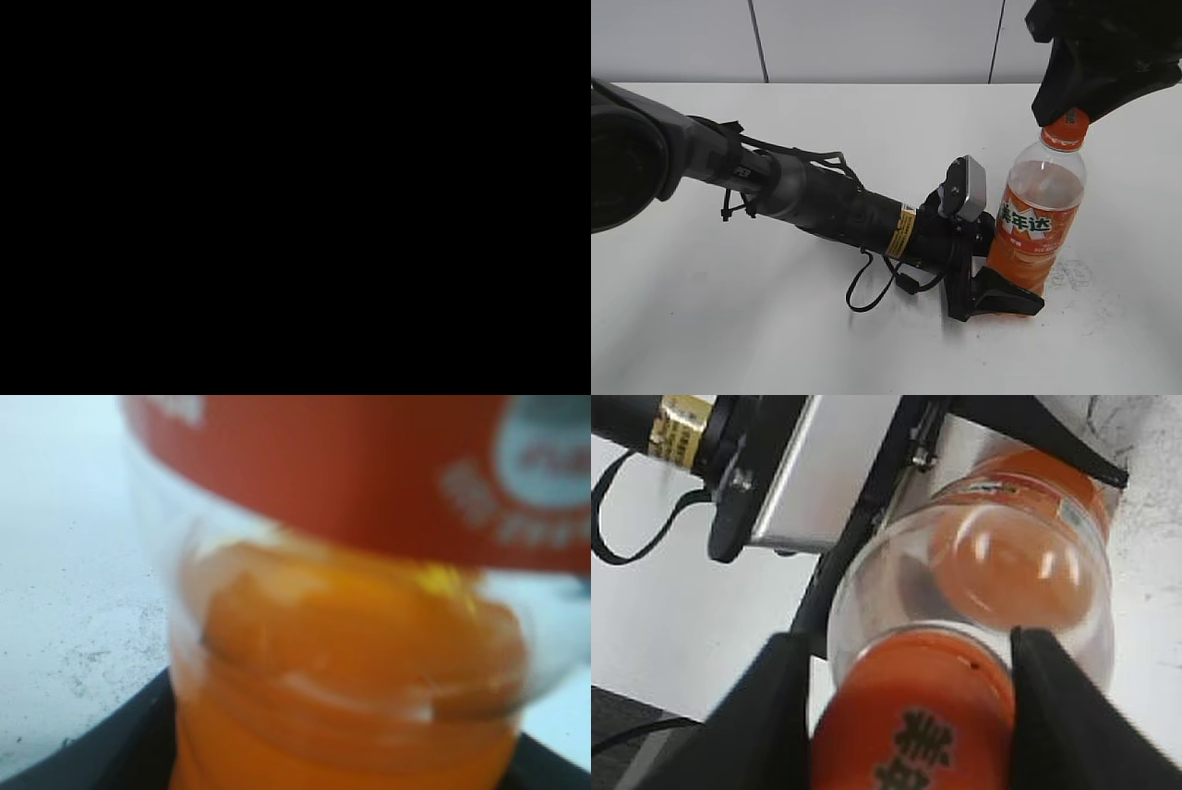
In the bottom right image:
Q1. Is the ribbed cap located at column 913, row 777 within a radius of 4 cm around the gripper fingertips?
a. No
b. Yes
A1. b

